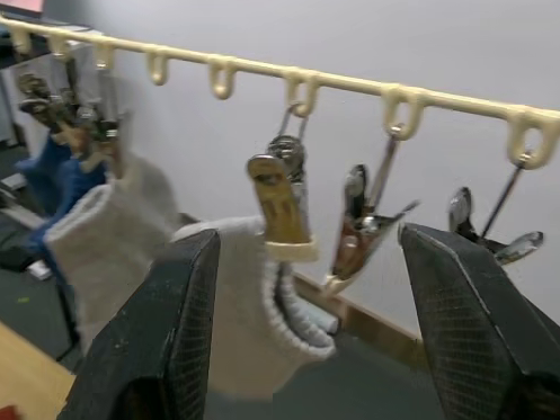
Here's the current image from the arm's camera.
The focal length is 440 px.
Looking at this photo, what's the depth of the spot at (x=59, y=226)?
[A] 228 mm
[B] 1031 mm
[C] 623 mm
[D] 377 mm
[A] 228 mm
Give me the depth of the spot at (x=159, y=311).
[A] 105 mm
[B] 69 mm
[B] 69 mm
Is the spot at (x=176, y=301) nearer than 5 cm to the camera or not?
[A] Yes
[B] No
[B] No
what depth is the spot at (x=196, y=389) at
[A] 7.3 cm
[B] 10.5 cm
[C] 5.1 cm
[A] 7.3 cm
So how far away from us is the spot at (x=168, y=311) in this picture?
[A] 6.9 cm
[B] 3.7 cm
[A] 6.9 cm
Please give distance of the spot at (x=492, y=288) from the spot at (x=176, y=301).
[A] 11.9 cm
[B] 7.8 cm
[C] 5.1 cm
[C] 5.1 cm
